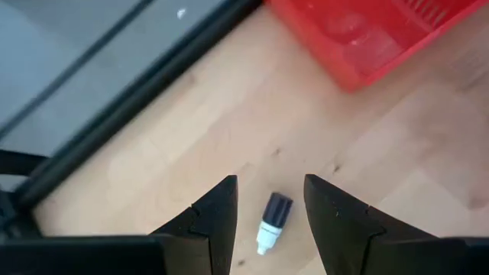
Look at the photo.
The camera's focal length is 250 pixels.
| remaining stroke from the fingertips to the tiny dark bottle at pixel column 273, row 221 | 57 millimetres |
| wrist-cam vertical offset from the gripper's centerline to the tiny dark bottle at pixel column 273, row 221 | 66 millimetres down |
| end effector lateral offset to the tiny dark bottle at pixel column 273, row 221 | 10 millimetres to the right |
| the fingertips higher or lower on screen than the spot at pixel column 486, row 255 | higher |
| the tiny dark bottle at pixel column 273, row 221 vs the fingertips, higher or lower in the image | lower |
